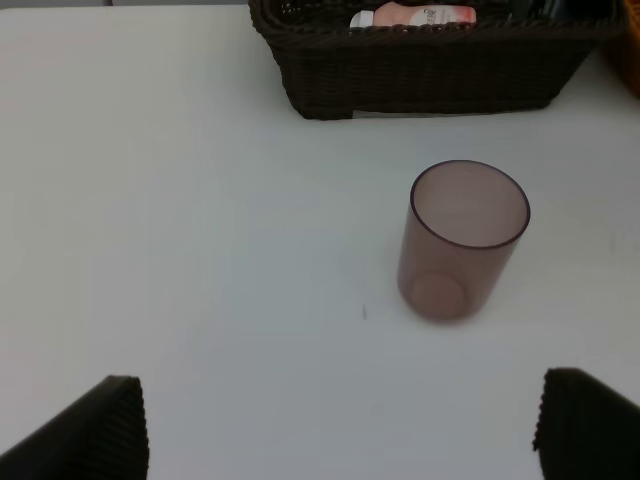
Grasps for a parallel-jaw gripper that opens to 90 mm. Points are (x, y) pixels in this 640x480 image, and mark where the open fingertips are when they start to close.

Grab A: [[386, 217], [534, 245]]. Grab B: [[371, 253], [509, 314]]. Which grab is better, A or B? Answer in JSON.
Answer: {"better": "A", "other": "slips"}

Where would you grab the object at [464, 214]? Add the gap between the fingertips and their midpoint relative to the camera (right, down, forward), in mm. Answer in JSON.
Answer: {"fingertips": [[388, 209], [533, 257]], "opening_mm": 90, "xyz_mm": [81, -7, 368]}

